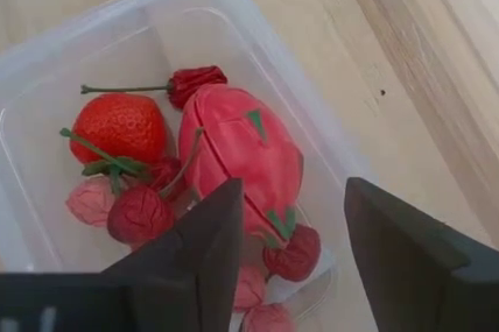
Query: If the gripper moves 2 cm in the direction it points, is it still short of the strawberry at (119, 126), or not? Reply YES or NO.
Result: YES
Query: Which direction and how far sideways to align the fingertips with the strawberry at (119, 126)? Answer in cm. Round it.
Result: left 7 cm
